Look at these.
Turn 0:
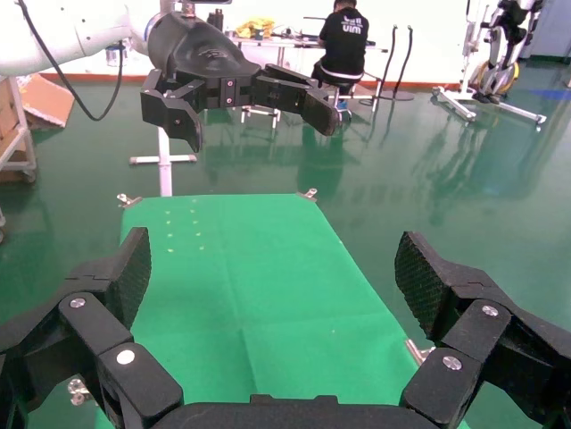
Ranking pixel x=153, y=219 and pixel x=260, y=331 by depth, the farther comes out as pixel x=153, y=219.
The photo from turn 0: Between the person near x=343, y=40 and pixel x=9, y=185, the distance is 3.2 metres.
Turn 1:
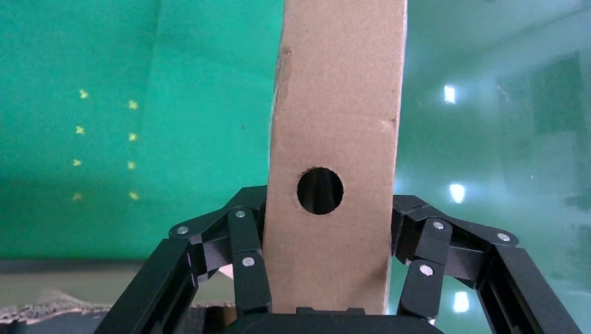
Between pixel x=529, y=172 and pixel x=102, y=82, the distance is 1.2 metres.
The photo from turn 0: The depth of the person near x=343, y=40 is 3.8 metres.
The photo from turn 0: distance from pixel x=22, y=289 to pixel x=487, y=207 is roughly 3.3 metres
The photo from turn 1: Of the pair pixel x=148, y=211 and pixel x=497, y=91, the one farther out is pixel x=497, y=91.
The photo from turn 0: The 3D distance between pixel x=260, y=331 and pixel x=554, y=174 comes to 3.9 metres.
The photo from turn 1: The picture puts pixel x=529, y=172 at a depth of 0.9 metres.
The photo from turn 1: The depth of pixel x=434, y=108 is 0.9 metres.
